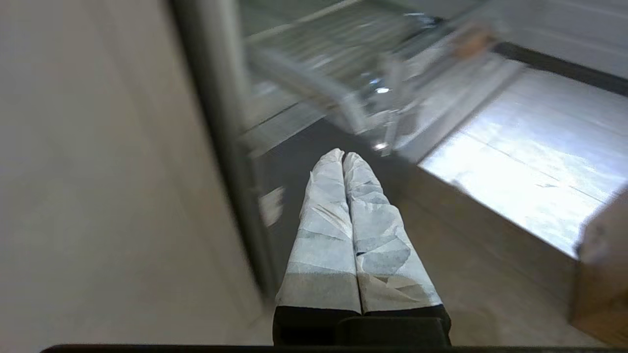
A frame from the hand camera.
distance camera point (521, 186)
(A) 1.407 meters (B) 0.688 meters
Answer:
A
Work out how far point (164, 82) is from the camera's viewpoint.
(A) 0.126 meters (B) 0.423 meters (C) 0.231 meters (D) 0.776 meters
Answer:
B
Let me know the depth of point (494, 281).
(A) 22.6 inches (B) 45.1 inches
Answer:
B
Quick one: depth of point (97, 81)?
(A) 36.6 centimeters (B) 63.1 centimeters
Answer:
A
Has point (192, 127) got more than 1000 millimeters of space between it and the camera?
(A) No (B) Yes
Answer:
A
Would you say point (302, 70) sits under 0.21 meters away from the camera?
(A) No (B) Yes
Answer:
A
